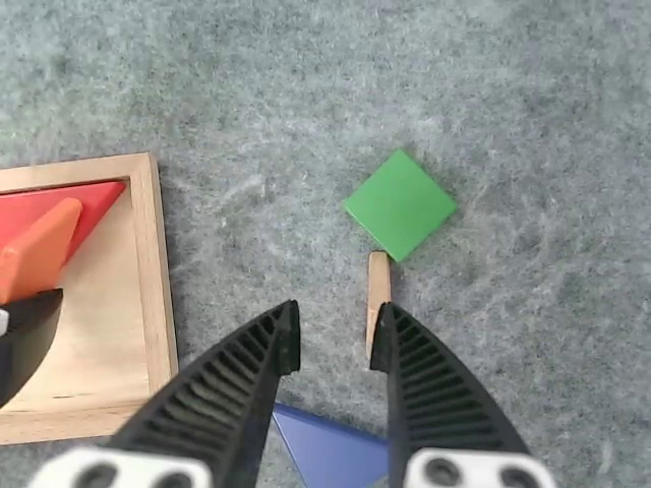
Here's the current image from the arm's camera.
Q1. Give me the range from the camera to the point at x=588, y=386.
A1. About 7.8 in.

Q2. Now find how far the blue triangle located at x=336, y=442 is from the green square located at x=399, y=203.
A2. About 4.2 in.

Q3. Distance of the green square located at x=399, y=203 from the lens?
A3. About 7.8 in.

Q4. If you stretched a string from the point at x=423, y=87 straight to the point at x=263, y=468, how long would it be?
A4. About 7.3 in.

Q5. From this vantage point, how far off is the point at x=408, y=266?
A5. About 8.1 in.

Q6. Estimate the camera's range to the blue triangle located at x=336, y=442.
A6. About 7.7 in.

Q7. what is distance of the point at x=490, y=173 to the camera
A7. About 8.0 in.

